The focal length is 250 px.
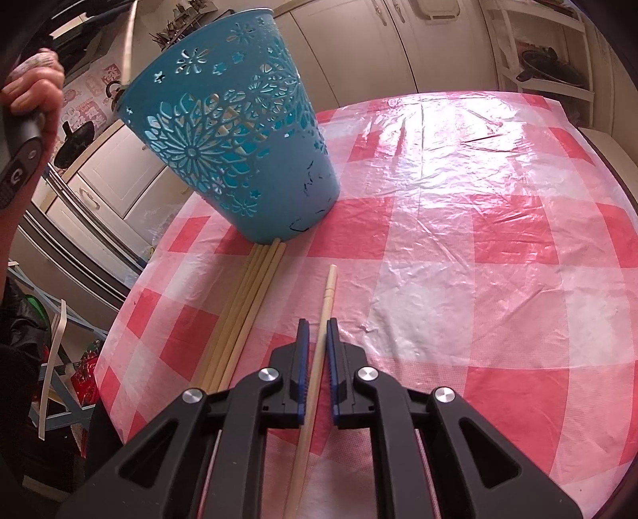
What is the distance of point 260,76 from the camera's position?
102mm

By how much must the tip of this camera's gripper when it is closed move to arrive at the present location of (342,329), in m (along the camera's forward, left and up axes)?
(0.000, -0.012, 0.003)

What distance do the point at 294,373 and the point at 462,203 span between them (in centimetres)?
14.6

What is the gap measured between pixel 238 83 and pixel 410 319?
15.3 centimetres

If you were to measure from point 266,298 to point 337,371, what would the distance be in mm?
93

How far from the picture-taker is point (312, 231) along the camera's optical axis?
18.7 centimetres

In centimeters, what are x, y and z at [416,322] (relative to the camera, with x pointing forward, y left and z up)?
(11.3, -4.9, -2.7)

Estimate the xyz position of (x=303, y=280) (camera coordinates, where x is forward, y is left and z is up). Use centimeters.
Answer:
(16.2, 1.0, -0.9)

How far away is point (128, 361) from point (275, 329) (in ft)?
0.632

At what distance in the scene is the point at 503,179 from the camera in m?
0.134

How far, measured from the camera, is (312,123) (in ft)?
0.496

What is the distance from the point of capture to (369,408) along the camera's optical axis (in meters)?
0.070

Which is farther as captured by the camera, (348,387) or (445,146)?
(445,146)

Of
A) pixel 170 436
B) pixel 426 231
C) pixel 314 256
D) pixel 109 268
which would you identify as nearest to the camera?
pixel 170 436

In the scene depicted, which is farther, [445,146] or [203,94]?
[445,146]

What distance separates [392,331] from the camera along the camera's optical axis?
4.58 inches

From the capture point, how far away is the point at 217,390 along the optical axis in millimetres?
136

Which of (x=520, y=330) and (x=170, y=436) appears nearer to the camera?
(x=170, y=436)

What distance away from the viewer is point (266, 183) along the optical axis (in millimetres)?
149

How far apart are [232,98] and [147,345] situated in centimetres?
22.8

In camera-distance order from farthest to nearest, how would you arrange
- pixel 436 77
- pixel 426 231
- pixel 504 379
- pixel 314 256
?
pixel 436 77 → pixel 314 256 → pixel 426 231 → pixel 504 379

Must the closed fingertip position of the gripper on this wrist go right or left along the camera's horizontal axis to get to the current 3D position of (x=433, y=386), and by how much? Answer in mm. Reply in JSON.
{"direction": "right", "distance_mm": 50}

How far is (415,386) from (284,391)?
0.060 metres

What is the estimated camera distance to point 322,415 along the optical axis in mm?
105

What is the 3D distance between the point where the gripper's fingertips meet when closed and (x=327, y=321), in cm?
0.8

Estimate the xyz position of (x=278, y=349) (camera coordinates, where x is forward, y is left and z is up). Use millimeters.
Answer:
(101, 18, -36)

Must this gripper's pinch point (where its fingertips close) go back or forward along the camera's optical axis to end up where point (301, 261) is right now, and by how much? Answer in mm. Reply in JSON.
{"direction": "forward", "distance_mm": 44}
